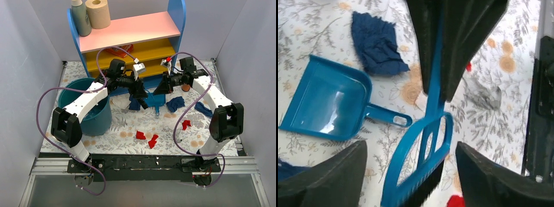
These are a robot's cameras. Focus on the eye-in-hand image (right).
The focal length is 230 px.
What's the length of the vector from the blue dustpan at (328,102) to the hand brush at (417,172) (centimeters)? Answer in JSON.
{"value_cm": 24.5}
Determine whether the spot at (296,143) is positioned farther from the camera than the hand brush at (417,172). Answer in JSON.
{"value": true}
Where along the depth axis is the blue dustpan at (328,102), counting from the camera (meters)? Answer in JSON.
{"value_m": 0.353}
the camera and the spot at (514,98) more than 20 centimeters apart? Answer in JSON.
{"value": true}
